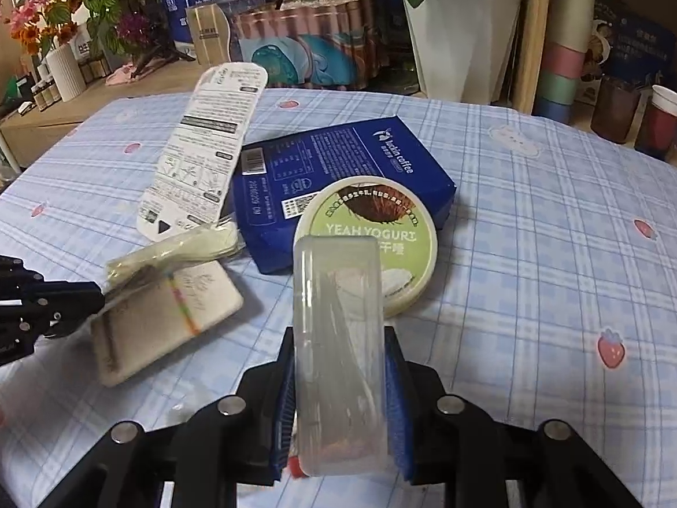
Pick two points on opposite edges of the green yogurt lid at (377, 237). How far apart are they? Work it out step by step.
Actual size ≈ 8.3 cm
Edge pixels: (320, 190), (429, 279)
Apparent size = √((429 - 320)² + (279 - 190)²) = 141 px
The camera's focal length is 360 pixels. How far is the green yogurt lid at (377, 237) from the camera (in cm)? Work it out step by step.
Distance = focal length · actual size / apparent size = 360 · 8.3 / 141 = 21.2 cm
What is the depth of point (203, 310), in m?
0.213
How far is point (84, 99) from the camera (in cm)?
81.9
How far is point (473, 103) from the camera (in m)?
0.455
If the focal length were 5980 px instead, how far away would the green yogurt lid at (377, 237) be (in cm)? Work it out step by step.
Distance = focal length · actual size / apparent size = 5980 · 8.3 / 141 = 352.0 cm
